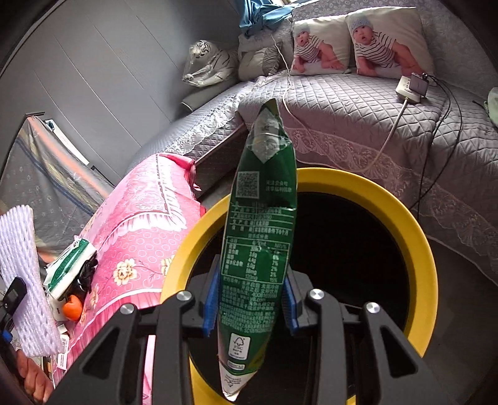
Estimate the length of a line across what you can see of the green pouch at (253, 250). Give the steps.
True size ≈ 3.6 cm
Opposite edges: (222, 244), (289, 257)
Size in pixels = √((289 - 222)² + (257 - 244)²) = 68 px
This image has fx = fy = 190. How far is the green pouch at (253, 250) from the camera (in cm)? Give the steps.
Depth = focal length × true size / size in pixels = 190 × 3.6 / 68 = 10.1 cm
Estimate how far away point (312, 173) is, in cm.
19.8
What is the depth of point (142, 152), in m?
1.463
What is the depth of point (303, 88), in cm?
66.7
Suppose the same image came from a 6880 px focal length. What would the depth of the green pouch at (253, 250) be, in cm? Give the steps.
Depth = focal length × true size / size in pixels = 6880 × 3.6 / 68 = 364.2 cm
